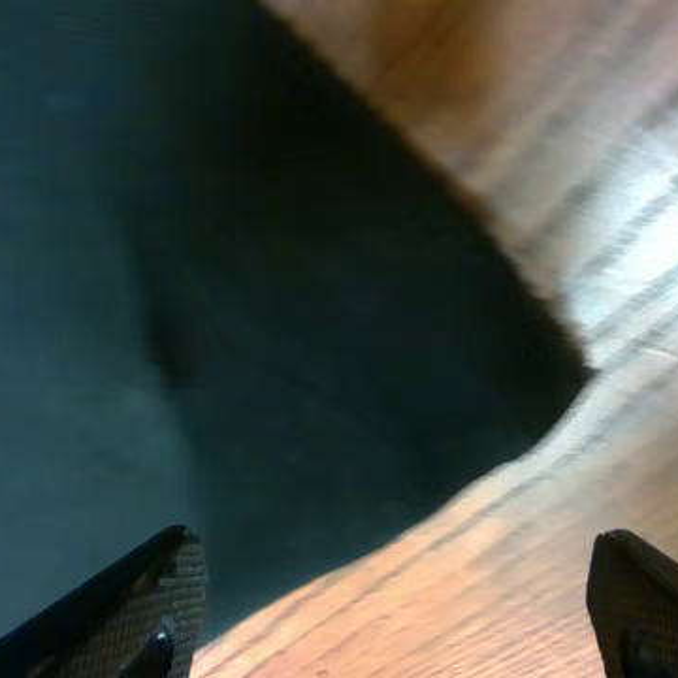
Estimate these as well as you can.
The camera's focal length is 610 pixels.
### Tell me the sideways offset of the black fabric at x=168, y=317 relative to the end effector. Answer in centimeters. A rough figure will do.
Something like 4 cm to the left.

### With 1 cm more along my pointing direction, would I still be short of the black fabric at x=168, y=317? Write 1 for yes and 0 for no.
1

